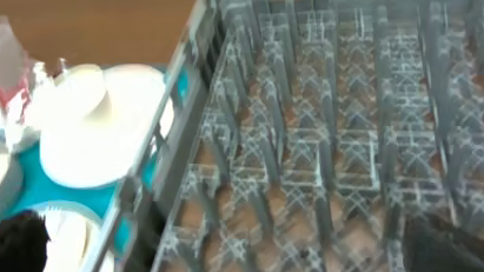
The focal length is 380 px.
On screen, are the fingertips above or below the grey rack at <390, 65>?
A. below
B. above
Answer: A
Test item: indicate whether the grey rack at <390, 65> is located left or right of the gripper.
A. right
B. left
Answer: A
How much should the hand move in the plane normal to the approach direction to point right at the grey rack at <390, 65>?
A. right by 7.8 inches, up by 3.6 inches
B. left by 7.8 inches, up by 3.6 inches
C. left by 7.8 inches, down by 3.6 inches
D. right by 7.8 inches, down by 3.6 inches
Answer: D
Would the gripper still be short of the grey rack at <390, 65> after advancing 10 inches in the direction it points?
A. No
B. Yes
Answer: B
